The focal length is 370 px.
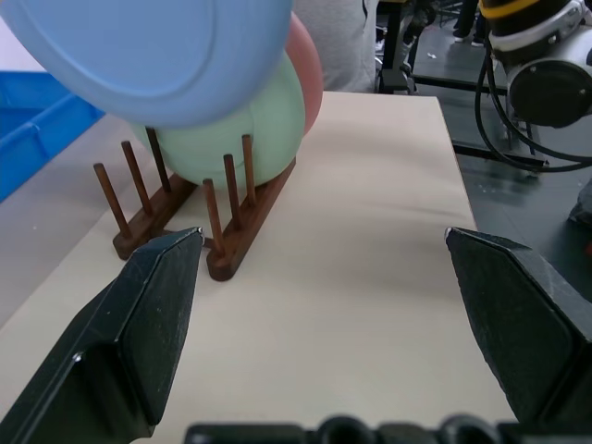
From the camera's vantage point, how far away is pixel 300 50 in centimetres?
34.8

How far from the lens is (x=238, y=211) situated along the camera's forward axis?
0.336 meters

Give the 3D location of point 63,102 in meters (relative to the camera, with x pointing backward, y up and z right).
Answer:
(-0.487, 0.164, -0.314)

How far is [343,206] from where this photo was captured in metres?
0.388

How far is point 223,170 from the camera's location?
368mm

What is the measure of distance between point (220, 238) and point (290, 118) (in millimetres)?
125

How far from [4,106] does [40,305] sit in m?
0.497

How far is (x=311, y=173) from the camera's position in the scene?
1.432 ft

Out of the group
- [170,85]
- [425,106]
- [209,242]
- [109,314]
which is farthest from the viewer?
[425,106]

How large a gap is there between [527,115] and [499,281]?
31.2cm

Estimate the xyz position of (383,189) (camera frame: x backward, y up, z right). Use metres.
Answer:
(-0.413, 0.039, 0.099)

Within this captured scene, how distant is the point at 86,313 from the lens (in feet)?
0.208

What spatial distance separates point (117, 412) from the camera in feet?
0.205

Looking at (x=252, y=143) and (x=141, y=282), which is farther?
(x=252, y=143)

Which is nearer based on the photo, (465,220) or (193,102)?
(193,102)

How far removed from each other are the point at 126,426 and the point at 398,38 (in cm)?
104.8

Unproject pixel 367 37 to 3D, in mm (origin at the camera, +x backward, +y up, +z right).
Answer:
(-887, 457, 175)

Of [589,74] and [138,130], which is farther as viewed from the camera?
[138,130]

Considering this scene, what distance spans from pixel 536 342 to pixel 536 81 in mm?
314

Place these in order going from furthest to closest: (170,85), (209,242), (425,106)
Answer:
1. (425,106)
2. (209,242)
3. (170,85)

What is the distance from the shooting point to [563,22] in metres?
0.282

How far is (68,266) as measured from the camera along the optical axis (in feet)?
1.071

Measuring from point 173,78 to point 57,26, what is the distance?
7.0 cm
